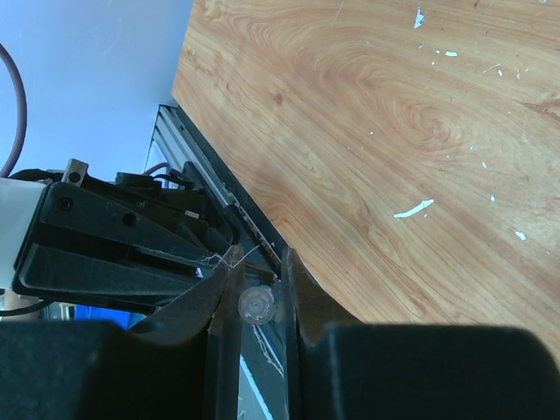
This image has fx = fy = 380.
quick check: the surface at column 414, row 103 or the surface at column 348, row 101 closer to cam?
=> surface at column 414, row 103
Tell me the distance from the camera to the surface at column 149, row 320. (in centimetres)
=> 7.7
Next: the surface at column 443, row 308 or the surface at column 188, row 70, which is closer to the camera?
=> surface at column 443, row 308
How far from the camera would you say the surface at column 9, row 185 is, in centimetres?
=> 19.9
What distance is the surface at column 31, row 247 from the camera at, in centimetres?
=> 19.1
How far is the surface at column 348, row 101 to the surface at column 9, row 185, in centimetres?
=> 25.1
